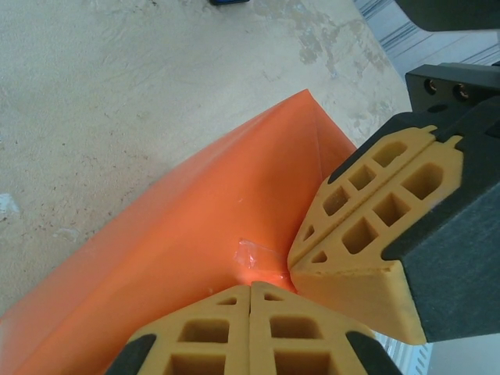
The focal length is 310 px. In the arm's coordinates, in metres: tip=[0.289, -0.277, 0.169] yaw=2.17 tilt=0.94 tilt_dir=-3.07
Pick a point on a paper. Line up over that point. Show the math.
Paper: pixel (188, 226)
Spot straight below the gripper: (126, 289)
Offset right in the picture ≈ -0.022 m (measured parallel to the ground, though from here the point appears right of the landing spot)
Offset up in the picture ≈ 0.020 m
Picture right, in the arm's axes = (cos(yaw), sin(yaw)) = (cos(2.17), sin(2.17)) = (-0.564, 0.826)
Picture up, in the arm's axes = (-sin(yaw), cos(yaw)) = (-0.826, -0.564)
Move = offset right * picture right + offset up * picture up = -0.022 * (-0.564, 0.826) + 0.020 * (-0.826, -0.564) = (-0.004, -0.029) m
Goal = tip + move = (0.289, -0.277) + (-0.004, -0.029) = (0.285, -0.306) m
Length of the move = sqrt((-0.004)^2 + (-0.029)^2) = 0.029 m
Already lined up (within 0.02 m)? 0.029 >= 0.02, so no
